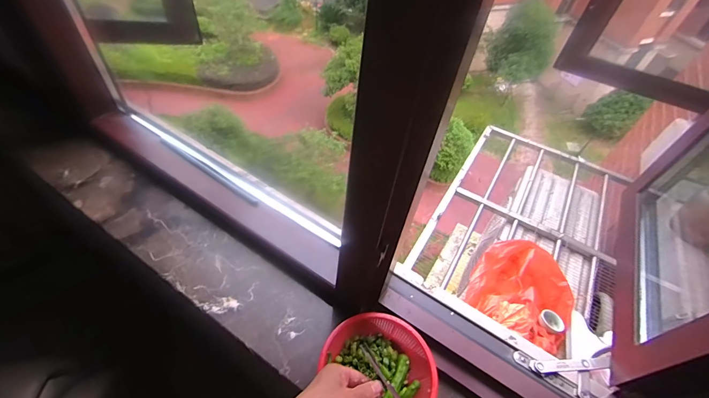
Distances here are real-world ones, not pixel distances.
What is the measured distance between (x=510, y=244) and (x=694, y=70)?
1266mm

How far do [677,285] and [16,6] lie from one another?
5.743 feet

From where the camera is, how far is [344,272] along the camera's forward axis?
541mm

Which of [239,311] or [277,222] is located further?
[277,222]

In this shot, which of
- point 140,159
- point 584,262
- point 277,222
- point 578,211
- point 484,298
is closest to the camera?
point 277,222

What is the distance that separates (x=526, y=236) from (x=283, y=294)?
864mm

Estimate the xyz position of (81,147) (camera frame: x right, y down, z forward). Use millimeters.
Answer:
(-642, -120, 795)

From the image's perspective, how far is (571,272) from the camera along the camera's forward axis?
1.05 metres

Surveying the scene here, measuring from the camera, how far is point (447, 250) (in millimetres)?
1706

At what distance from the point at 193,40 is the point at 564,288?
53.64 inches

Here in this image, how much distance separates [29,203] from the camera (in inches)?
45.96

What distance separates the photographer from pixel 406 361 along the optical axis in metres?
0.53

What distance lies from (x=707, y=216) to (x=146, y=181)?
1331 mm

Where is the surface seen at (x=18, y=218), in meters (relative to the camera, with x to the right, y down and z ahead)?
(-1.134, 0.066, 1.140)

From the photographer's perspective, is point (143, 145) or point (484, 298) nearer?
point (143, 145)

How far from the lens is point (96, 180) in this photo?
74.1 centimetres

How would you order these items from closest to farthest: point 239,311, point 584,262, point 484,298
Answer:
point 239,311 < point 484,298 < point 584,262

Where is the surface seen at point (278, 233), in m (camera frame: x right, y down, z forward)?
(-0.146, 0.066, 0.647)

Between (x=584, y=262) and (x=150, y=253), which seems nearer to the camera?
(x=150, y=253)

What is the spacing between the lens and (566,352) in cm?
84.0

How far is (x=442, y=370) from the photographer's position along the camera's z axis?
1.794ft

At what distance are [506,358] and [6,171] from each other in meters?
1.57

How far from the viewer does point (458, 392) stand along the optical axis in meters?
0.53
